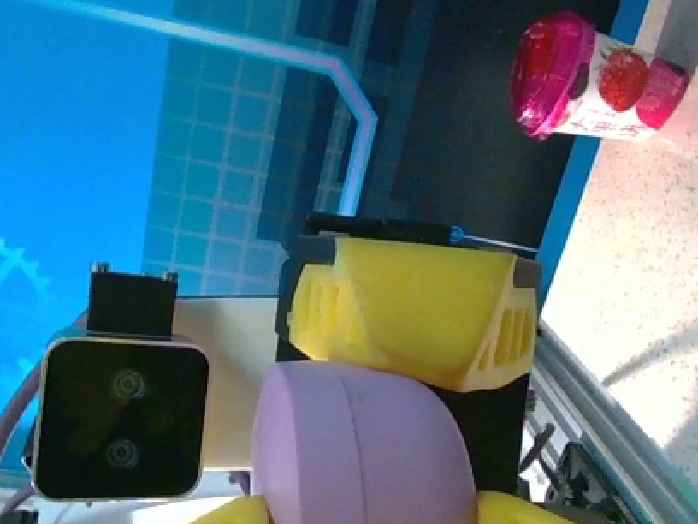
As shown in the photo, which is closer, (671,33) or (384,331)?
(384,331)

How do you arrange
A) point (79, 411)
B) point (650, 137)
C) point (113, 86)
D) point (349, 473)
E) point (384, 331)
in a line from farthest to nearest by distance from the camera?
point (113, 86) > point (650, 137) > point (79, 411) > point (384, 331) > point (349, 473)

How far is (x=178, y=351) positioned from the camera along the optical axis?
17.4 cm

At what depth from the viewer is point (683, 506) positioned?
0.417 m

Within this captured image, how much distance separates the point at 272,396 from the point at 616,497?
1.503 ft

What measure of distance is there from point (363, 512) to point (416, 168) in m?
0.626

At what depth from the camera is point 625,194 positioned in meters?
0.561

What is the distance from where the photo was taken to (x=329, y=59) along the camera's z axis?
25.52 inches

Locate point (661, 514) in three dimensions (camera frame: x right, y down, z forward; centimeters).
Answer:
(20.9, 16.9, 43.4)

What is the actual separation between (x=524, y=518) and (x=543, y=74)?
467 millimetres

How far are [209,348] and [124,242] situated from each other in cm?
53.0

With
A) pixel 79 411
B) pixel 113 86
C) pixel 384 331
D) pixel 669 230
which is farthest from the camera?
pixel 113 86

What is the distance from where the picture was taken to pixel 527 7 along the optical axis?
25.57 inches

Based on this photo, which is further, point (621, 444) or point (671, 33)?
point (671, 33)

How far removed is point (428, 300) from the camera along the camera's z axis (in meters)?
0.113

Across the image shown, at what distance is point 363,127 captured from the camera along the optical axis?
672 millimetres

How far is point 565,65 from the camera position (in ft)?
1.578

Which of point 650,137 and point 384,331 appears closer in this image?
point 384,331

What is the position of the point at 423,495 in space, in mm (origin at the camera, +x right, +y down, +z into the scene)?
(9, 29, 83)

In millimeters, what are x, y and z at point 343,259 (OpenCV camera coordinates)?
(-1, 0, 123)

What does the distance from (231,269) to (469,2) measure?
0.355 meters

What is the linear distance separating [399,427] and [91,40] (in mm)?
628

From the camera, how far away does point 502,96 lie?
0.674 m
